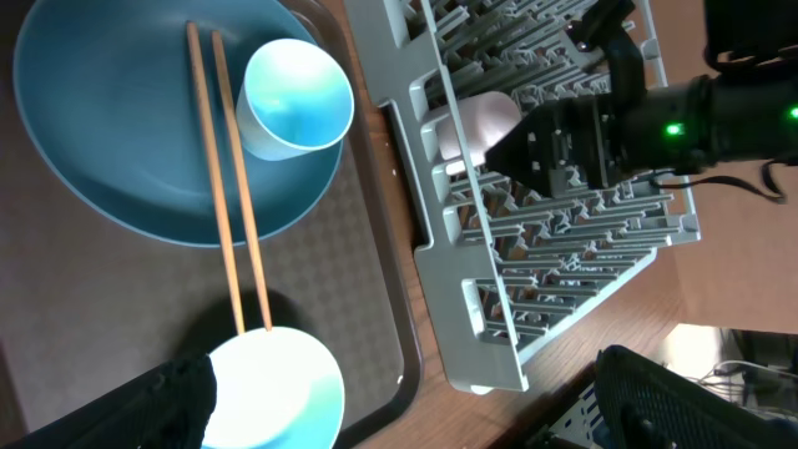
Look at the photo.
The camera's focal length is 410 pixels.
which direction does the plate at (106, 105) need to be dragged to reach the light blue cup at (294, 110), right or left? right
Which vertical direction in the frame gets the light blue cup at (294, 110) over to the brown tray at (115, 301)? down
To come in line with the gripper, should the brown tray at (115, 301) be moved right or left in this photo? right
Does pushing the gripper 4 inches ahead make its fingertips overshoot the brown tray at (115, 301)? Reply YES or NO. NO
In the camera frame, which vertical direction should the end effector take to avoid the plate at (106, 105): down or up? down
